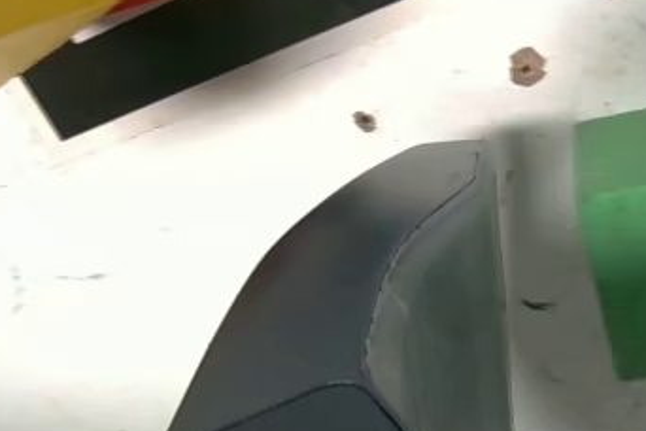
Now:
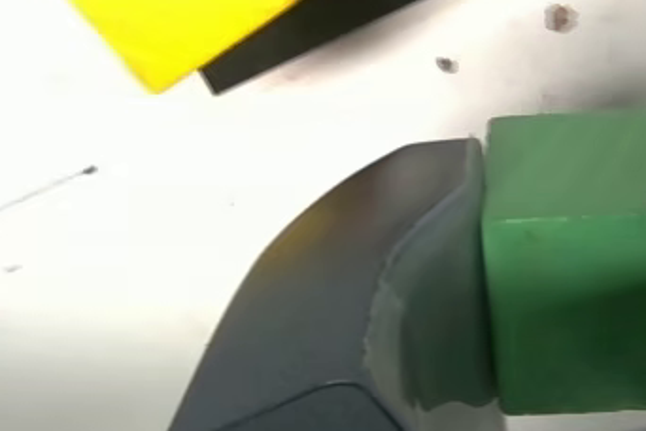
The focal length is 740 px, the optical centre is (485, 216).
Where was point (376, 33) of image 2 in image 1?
[269, 72]
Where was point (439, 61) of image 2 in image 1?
[356, 116]
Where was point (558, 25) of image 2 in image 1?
[523, 75]
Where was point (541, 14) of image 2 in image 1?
[501, 59]
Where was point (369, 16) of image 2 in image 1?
[257, 48]
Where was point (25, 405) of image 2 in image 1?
out of view
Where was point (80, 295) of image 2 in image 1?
out of view
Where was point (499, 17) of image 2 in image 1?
[439, 60]
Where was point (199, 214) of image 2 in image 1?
[57, 287]
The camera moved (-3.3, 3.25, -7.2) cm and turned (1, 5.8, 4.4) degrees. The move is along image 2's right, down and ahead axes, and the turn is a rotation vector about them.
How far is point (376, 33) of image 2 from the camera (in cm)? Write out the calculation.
Same point in image 1: (269, 72)
Lens distortion: small
With the camera's turn undone = (269, 72) rotated by (-1, -5.8, -4.4) degrees = (175, 101)
Shift in x = 175 - 376 = -201 px
Pixels from centre = 175 - 485 = -310 px
Depth = (focal length × move right - pixels from centre × move ahead) / shift = (740 × (-3.3) - (-310) × (-7.2)) / (-201) = (-2442 - 2232) / (-201) = -4674 / (-201) = 23.3 cm
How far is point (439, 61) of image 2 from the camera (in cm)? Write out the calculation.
Same point in image 1: (356, 116)
Lens distortion: small
With the camera's turn undone = (356, 116) rotated by (-1, -5.8, -4.4) degrees = (271, 140)
Shift in x = 271 - 439 = -168 px
Pixels from centre = 271 - 485 = -214 px
Depth = (focal length × move right - pixels from centre × move ahead) / shift = (740 × (-3.3) - (-214) × (-7.2)) / (-168) = (-2442 - 1540.8) / (-168) = -3982.8 / (-168) = 23.7 cm
